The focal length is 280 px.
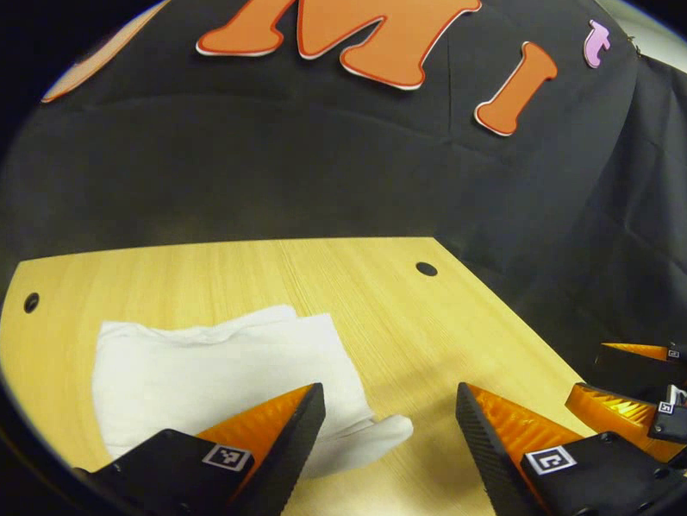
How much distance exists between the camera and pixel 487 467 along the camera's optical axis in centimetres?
6.4

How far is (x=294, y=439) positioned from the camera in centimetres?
8.7

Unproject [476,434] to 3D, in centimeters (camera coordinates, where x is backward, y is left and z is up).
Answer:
(-8.6, -5.4, -8.7)

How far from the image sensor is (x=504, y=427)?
7.6 centimetres

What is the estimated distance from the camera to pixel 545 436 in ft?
0.196

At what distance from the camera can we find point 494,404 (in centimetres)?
9.5

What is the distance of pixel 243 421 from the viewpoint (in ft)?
0.305

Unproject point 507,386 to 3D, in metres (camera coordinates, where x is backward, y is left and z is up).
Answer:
(-0.249, -0.187, -0.172)

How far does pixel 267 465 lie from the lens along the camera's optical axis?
6.4 centimetres

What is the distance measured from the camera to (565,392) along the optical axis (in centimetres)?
24.4

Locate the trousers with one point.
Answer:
[220, 372]
